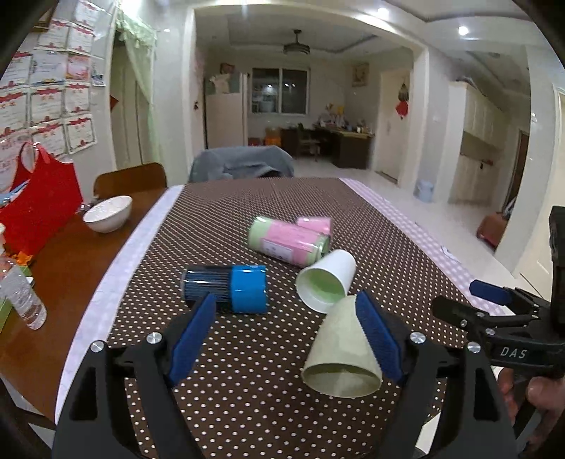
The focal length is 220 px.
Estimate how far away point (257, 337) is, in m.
0.255
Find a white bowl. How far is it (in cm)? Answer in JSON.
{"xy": [102, 222], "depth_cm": 42.0}
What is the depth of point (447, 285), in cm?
32.1
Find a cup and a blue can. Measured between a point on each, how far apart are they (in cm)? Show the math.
Cup: at (324, 282), depth ≈ 30.4 cm
Blue can: at (238, 287), depth ≈ 25.7 cm
Offset across the image ≈ 11.4 cm
Depth offset = 30.4 − 25.7 = 4.7 cm
Distance = √(offset across the image² + depth offset²) = √(11.4² + 4.7²) = 12.3 cm
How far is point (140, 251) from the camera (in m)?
0.395
